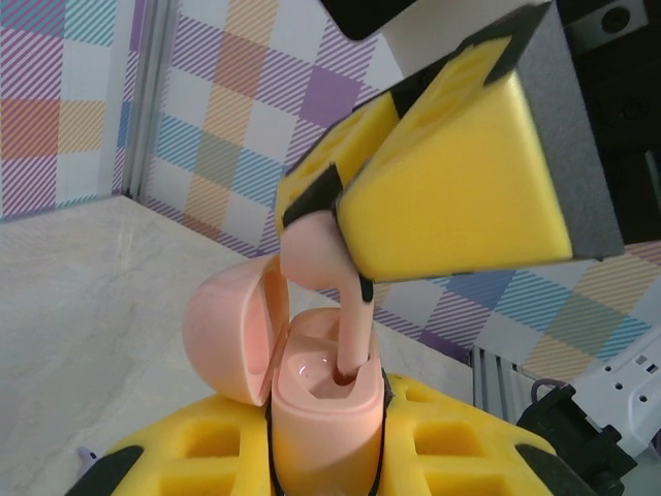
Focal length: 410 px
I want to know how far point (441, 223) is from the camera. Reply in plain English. The distance between the lens and point (441, 223) is 68 mm.
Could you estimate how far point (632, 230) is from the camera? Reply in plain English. From the viewpoint of this photo, point (632, 230) is 108 mm away.
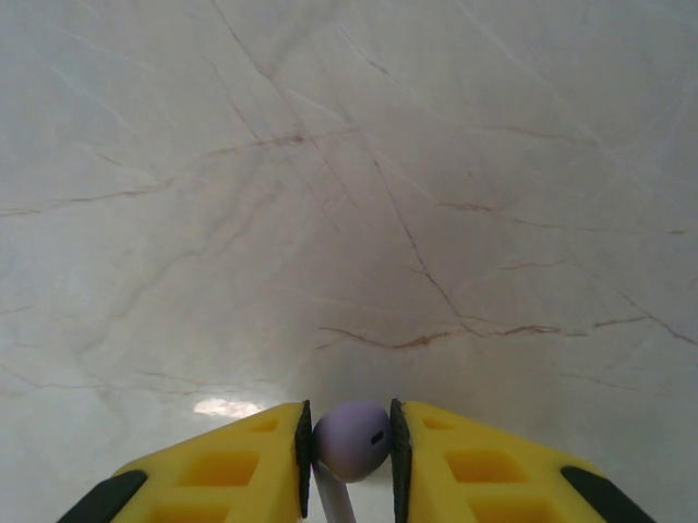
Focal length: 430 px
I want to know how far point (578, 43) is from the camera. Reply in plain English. The distance between the lens and point (578, 43) is 83 mm.
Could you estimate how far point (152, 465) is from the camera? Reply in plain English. From the viewpoint of this photo, point (152, 465) is 64 mm away.
